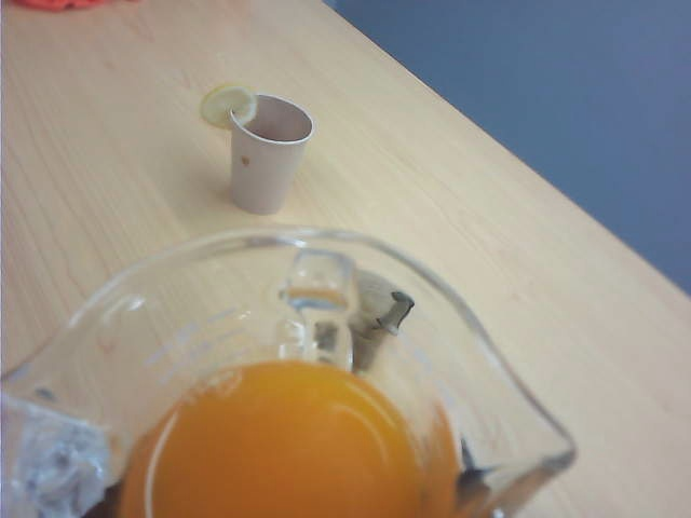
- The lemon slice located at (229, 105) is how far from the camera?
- around 41.6 cm
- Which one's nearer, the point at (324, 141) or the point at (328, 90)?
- the point at (324, 141)
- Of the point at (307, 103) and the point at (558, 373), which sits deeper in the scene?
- the point at (307, 103)
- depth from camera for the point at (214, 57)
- around 66.7 cm
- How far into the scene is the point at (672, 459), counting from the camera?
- around 41.9 cm
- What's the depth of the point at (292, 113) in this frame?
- around 45.6 cm
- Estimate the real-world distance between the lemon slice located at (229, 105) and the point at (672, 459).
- around 48.2 cm
